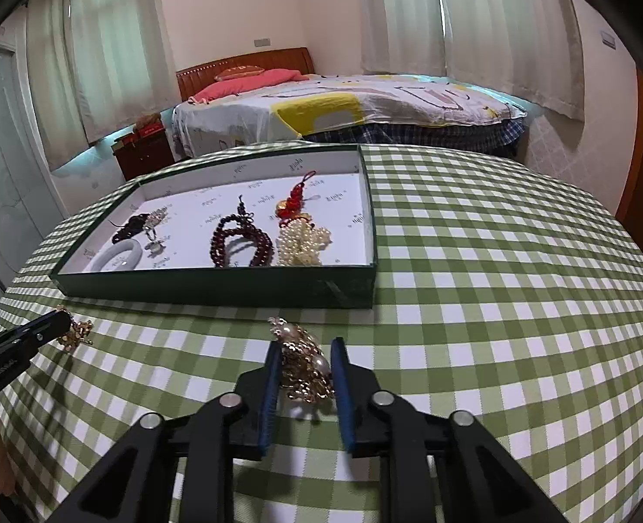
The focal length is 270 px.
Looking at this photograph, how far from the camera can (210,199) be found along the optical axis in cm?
30.0

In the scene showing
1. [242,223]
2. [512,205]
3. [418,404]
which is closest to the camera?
[418,404]

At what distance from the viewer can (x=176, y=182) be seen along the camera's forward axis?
1.084ft

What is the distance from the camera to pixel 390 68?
1544mm

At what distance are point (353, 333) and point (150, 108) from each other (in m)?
2.544

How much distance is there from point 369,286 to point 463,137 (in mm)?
980

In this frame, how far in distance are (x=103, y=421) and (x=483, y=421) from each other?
0.719 ft

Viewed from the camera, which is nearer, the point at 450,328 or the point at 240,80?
the point at 450,328

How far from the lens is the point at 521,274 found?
0.165 m

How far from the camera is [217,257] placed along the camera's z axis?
0.186 m

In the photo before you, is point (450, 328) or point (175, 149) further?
point (175, 149)

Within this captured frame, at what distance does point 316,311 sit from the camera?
0.160m

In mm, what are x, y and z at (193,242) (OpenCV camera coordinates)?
(-121, -19, 231)

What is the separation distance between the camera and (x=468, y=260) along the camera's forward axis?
0.599ft

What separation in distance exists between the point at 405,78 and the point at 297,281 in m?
1.887

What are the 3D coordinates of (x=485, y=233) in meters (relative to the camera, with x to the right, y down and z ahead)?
(0.148, -0.028, 0.207)

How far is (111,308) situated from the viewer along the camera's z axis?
0.177m

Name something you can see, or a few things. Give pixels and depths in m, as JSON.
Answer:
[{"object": "pearl brooch", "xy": [303, 363], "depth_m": 0.108}]
